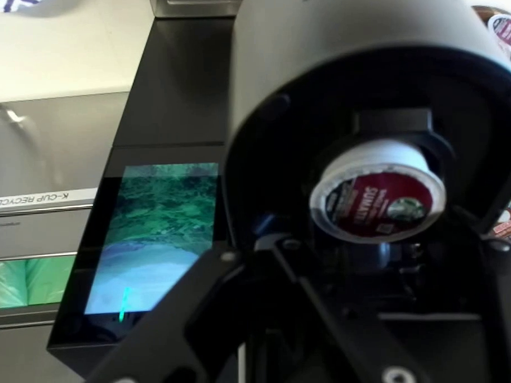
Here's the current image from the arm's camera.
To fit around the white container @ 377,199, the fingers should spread 4.7 cm.
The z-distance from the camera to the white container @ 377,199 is 14.8 cm.
